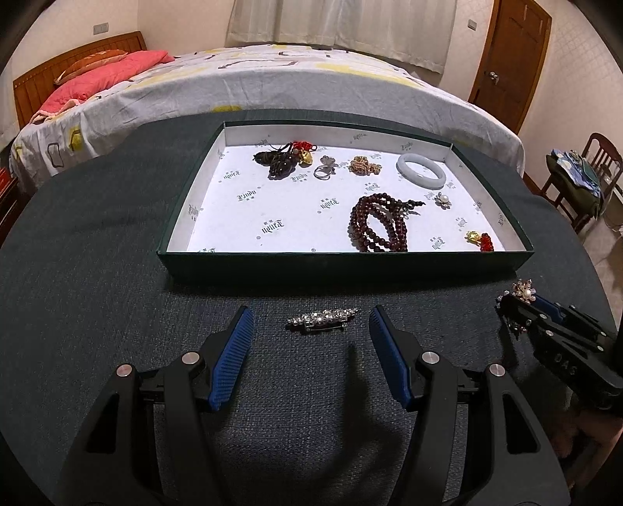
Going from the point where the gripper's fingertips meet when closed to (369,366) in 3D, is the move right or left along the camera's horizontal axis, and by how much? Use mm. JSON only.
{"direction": "right", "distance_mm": 35}

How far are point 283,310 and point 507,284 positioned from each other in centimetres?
21.7

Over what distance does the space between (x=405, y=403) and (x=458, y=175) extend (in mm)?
326

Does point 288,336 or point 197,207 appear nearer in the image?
point 288,336

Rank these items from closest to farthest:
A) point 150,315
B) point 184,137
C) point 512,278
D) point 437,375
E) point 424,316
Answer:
point 437,375
point 150,315
point 424,316
point 512,278
point 184,137

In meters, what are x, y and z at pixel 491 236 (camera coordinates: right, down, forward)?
(0.207, -0.017, 0.220)

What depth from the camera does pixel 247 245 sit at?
0.179m

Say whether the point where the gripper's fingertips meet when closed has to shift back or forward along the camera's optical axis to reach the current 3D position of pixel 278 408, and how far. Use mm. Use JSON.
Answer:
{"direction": "back", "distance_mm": 19}

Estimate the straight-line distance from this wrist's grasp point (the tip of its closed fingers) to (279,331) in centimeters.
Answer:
2.7

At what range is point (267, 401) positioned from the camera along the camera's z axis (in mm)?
113

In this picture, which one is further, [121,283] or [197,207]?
[197,207]

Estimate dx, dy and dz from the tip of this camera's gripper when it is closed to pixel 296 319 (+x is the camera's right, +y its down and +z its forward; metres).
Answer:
(-0.009, 0.006, 0.010)

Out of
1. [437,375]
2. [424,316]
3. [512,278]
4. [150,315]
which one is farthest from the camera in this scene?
[512,278]

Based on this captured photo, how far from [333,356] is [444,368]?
7.7cm

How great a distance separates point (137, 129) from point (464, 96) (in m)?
2.359

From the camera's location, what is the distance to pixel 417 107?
1.428ft

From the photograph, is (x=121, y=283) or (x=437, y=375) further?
(x=121, y=283)

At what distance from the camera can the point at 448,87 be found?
1.454 m

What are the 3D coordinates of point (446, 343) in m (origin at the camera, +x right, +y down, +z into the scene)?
(0.095, 0.066, 0.142)

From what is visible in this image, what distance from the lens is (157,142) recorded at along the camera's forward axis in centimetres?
30.1

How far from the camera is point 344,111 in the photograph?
451 mm

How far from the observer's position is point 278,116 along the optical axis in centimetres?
40.1

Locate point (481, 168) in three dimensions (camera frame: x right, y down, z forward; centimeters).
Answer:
(33.2, -16.2, 36.3)

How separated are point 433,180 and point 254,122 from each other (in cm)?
22.8

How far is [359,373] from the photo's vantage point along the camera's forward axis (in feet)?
0.421

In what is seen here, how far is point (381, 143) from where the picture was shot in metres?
0.292

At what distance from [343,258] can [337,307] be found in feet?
0.121
